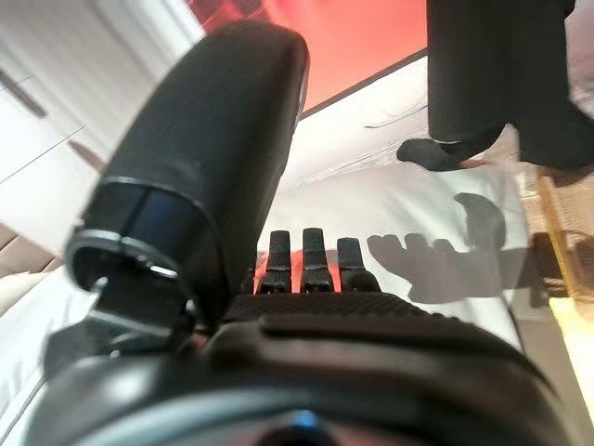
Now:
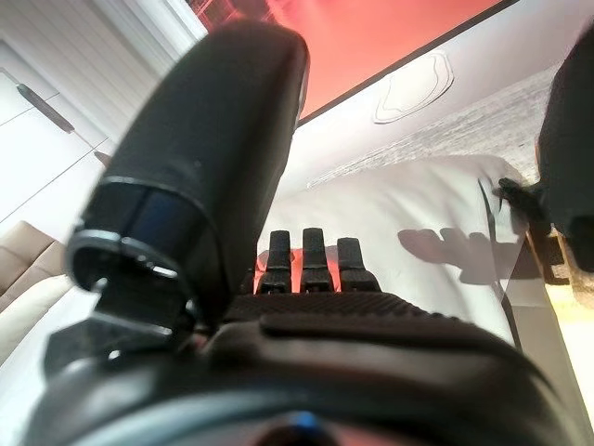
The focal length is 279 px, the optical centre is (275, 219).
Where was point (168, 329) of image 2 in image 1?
on the gripper
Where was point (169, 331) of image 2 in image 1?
on the gripper
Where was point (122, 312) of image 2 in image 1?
on the gripper
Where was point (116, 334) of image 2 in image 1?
on the gripper
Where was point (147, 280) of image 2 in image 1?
on the gripper
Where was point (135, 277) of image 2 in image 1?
on the gripper
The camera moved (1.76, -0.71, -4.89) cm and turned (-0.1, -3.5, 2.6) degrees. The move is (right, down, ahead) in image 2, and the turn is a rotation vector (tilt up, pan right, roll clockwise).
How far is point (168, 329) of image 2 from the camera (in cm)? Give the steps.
In image 1: it moves with the camera, so can't triangulate
Depth ≈ 5.1 cm
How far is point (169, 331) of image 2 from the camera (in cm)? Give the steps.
In image 1: it moves with the camera, so can't triangulate
Depth ≈ 5.1 cm
